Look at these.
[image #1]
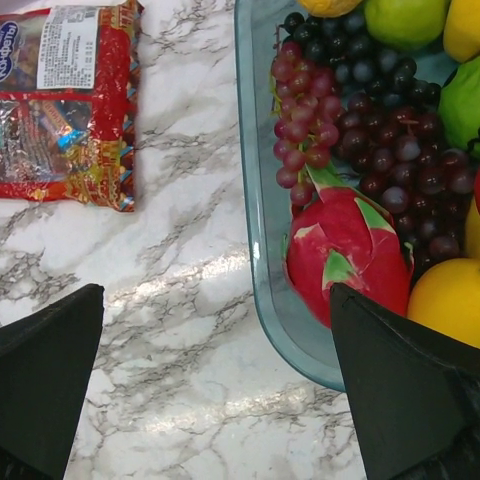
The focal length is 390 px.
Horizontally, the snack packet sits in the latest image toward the left.
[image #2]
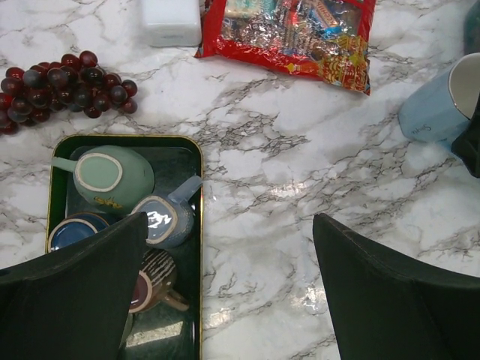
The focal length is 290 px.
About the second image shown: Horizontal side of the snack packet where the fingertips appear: left
